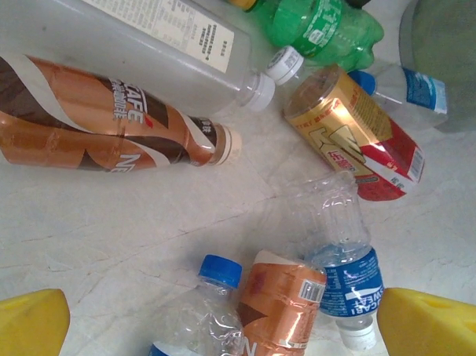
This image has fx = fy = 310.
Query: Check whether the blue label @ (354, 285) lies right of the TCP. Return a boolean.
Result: true
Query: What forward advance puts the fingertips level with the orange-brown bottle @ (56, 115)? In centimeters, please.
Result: 8.4 centimeters or so.
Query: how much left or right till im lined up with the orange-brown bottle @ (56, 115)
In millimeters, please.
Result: 82 millimeters left.
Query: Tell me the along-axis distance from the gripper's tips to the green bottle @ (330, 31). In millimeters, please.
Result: 239 millimeters along the approach axis.
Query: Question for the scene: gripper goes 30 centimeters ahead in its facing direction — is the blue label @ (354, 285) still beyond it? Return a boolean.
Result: false
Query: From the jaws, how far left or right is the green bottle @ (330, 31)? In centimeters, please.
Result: Something like 9.8 centimeters right.
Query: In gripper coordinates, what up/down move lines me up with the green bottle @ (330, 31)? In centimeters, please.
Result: You'd move 7.9 centimeters up.
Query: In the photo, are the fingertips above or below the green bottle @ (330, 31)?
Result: In the photo, the fingertips are below the green bottle @ (330, 31).
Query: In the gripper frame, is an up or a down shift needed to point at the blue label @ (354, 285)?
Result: The gripper should go down.
